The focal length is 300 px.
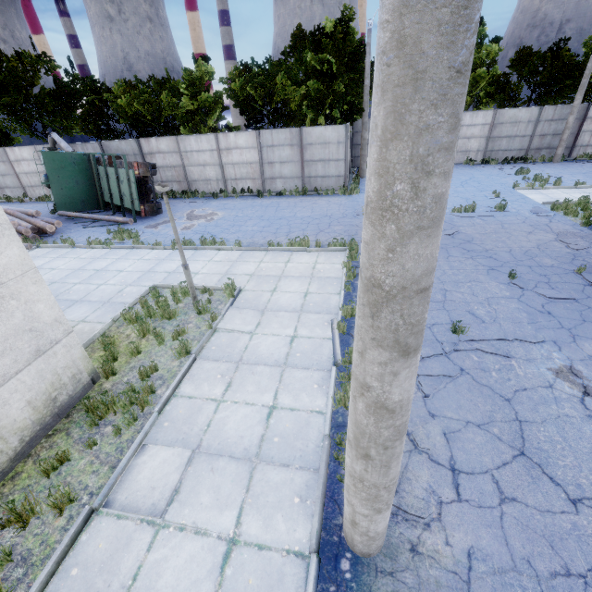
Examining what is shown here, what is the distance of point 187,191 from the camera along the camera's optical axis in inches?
786

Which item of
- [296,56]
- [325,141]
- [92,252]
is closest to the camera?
[92,252]

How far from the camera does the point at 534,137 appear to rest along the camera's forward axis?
22.7 m

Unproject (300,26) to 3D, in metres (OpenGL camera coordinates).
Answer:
(0.28, 18.36, -20.16)

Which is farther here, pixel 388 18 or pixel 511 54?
pixel 511 54

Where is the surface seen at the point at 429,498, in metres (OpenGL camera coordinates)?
(1.78, -2.69, -3.94)

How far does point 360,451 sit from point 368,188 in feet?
7.02

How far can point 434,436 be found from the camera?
4.64 metres

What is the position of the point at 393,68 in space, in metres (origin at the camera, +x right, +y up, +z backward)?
(0.39, 0.91, -1.18)

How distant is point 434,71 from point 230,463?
5042mm

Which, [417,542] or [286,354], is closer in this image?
[417,542]

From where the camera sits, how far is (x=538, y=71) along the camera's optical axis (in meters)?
22.1

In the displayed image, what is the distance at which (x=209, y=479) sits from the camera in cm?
432

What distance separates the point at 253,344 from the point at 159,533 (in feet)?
12.1

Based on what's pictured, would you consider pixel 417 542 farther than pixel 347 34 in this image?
No

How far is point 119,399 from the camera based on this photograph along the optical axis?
5.46 m

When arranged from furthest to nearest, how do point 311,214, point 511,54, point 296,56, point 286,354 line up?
point 511,54 > point 296,56 > point 311,214 > point 286,354

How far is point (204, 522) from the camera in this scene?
12.7ft

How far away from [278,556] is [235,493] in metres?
0.96

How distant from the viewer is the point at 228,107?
2078cm

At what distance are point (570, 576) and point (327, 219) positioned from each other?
13.1 metres

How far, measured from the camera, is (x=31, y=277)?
191 inches

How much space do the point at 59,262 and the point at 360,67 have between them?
22460mm
